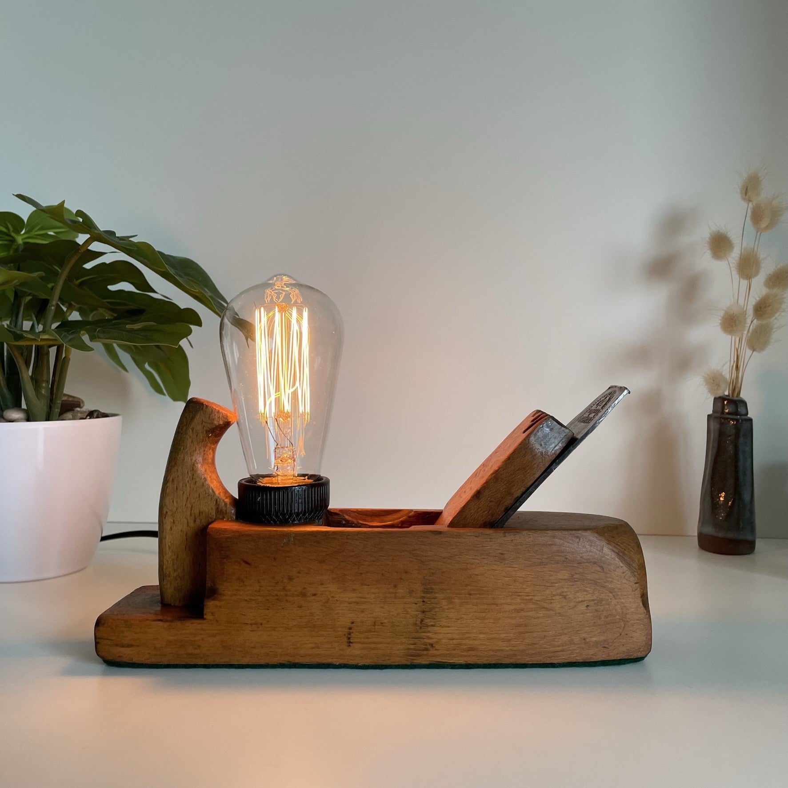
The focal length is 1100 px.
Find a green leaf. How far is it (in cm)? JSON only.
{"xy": [145, 256], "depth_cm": 61.1}
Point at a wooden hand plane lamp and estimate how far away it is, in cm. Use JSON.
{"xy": [375, 557], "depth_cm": 52.0}
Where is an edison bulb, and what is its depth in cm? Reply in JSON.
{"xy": [283, 394], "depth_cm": 59.6}
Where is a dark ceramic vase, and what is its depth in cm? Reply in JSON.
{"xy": [727, 482], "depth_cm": 71.9}
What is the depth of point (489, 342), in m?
0.783
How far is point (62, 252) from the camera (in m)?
0.663
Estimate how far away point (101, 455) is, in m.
0.679
